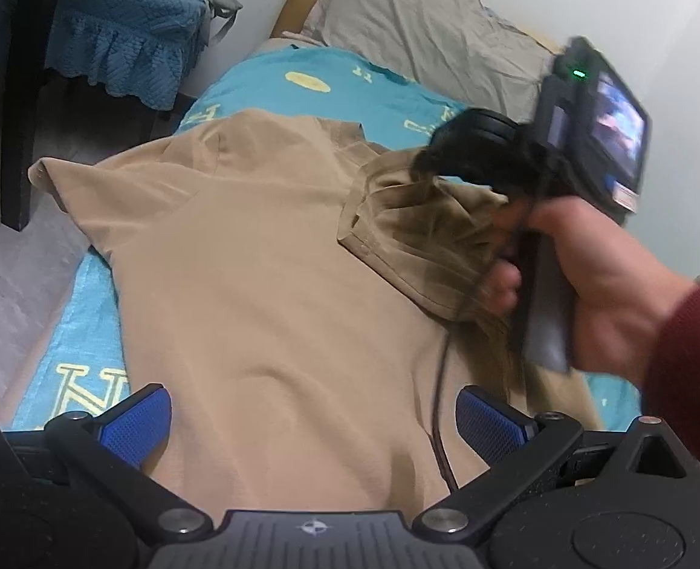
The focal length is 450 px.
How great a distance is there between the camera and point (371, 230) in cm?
33.5

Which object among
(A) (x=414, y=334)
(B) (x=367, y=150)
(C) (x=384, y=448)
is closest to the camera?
(C) (x=384, y=448)

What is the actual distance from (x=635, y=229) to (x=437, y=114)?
2.547ft

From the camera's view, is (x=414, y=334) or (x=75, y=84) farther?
(x=75, y=84)

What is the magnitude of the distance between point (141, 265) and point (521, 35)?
1129mm

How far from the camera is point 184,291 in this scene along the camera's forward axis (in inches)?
8.51

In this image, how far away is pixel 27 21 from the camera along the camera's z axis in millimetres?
431

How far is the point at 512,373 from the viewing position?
28.3cm

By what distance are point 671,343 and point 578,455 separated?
0.462 ft

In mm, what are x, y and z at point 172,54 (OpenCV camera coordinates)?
(-336, -449, 743)

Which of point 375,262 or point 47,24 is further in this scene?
point 47,24

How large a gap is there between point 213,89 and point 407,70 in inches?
20.98

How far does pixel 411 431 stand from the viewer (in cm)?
21.6

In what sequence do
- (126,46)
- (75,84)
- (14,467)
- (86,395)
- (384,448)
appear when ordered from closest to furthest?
(14,467) < (86,395) < (384,448) < (126,46) < (75,84)

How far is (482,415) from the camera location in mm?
118

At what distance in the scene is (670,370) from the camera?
0.17 metres

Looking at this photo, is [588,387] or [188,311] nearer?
[188,311]

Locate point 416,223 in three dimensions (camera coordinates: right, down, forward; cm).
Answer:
(5.4, -4.9, 35.8)

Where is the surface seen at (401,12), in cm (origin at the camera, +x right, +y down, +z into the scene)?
(12.4, -59.0, 85.0)

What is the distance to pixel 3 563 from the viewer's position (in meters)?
0.04

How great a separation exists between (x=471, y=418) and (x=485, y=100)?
0.99 m

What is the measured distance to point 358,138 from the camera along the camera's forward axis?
1.474 ft

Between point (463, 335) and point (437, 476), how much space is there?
0.12 meters
